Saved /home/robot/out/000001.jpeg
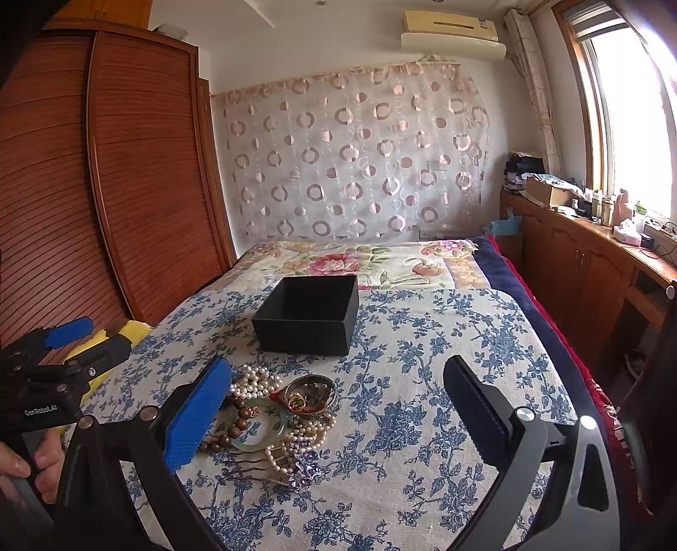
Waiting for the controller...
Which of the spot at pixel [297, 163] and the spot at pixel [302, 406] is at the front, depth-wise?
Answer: The spot at pixel [302, 406]
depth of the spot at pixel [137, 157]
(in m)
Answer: Around 0.755 meters
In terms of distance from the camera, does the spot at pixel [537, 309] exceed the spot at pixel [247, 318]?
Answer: Yes
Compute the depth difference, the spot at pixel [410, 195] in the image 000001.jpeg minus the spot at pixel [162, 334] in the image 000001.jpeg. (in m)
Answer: Around 1.604 meters
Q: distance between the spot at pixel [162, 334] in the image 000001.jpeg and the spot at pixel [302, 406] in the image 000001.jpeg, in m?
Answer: Around 0.347 meters
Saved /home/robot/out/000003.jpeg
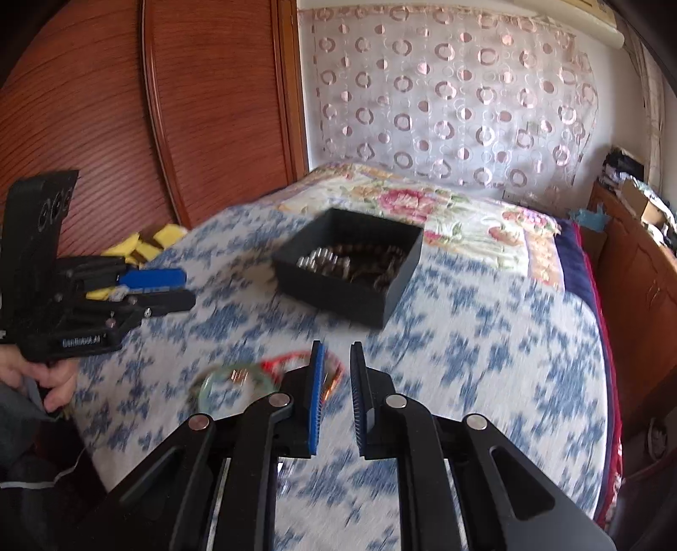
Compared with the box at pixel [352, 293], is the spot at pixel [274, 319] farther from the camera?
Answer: Yes
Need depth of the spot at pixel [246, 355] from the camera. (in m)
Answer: Around 0.239 meters
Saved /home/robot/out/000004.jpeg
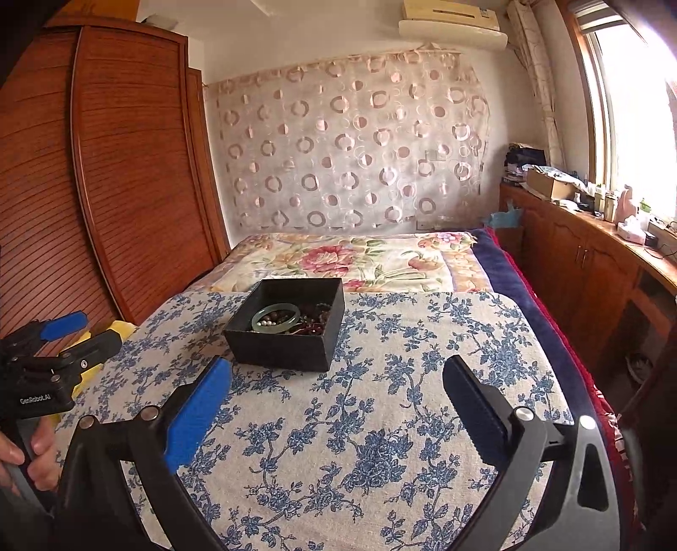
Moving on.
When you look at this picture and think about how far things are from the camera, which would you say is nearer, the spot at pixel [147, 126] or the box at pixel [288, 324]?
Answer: The box at pixel [288, 324]
